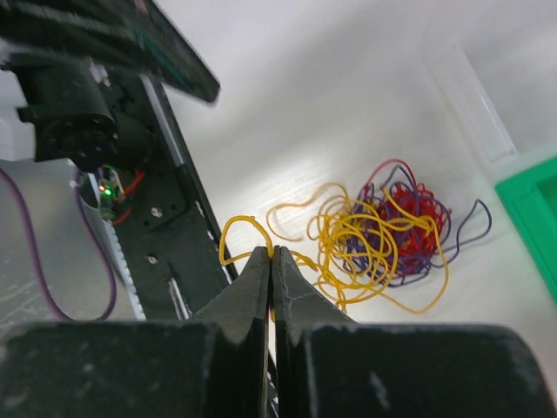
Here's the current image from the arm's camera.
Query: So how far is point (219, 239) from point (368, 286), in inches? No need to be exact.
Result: 6 inches
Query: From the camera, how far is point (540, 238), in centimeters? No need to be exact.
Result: 27 centimeters
